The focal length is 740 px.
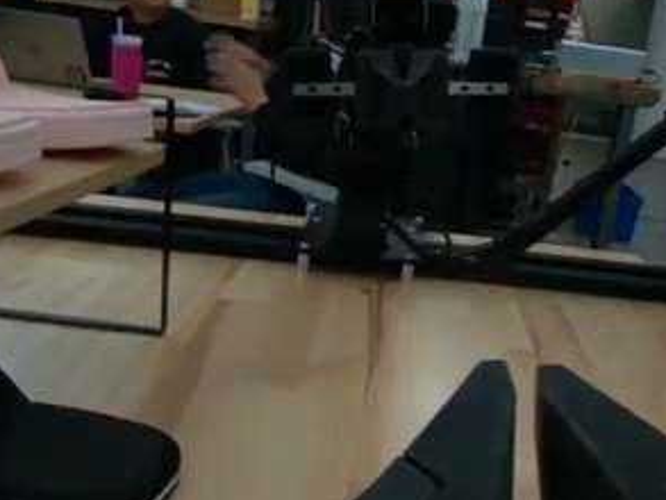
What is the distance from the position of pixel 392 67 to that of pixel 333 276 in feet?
0.784

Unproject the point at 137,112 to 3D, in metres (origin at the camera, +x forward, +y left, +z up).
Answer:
(0.506, 0.123, 0.089)

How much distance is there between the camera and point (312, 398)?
1.670ft

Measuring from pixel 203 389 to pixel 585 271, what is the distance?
46.3 centimetres

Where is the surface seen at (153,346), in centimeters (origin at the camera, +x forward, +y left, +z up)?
(57.4, 13.0, -7.2)

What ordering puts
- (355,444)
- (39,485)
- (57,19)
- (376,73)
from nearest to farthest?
(39,485)
(355,444)
(376,73)
(57,19)

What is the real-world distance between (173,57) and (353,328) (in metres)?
2.048

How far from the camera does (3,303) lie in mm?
641

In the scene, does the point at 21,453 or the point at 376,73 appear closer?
the point at 21,453

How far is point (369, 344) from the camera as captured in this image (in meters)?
0.597

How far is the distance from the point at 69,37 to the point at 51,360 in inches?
75.91

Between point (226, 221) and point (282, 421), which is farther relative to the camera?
point (226, 221)

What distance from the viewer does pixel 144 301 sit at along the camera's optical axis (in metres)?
0.664

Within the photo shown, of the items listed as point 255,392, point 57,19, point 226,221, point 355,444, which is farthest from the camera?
point 57,19

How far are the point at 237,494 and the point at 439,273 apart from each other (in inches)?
16.81

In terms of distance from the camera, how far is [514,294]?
742mm

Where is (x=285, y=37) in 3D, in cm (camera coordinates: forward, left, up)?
(426.1, 24.7, 118.8)

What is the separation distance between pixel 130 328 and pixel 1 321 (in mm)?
97

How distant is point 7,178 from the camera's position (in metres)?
0.425

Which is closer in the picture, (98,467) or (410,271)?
(98,467)

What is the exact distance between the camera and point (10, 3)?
12.783 feet

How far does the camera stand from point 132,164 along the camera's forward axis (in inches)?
20.10

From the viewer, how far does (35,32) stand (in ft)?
7.456
